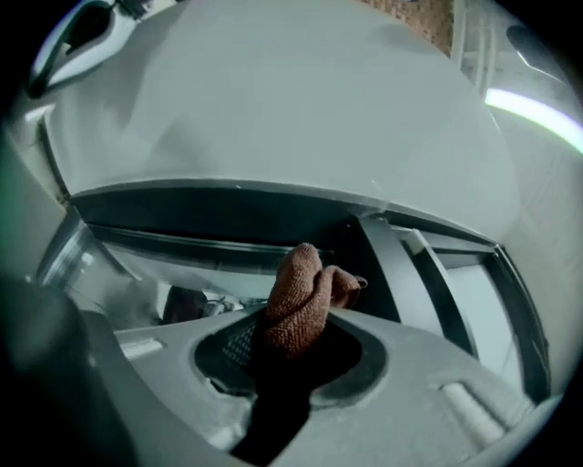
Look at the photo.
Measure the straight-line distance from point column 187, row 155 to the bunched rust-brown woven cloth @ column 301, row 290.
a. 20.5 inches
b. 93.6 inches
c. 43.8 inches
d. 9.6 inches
d
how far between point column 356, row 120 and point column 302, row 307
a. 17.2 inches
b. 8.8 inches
b
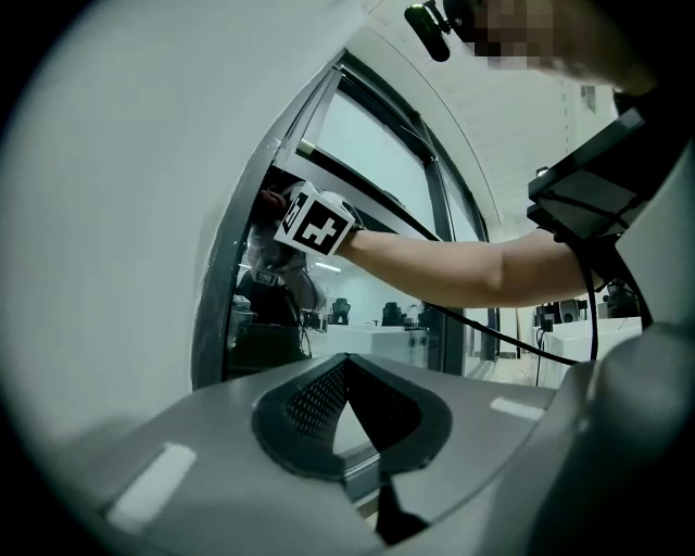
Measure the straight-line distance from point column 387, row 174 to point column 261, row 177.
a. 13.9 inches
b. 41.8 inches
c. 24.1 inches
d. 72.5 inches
c
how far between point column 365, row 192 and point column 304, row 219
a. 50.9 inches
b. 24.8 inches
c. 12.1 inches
c
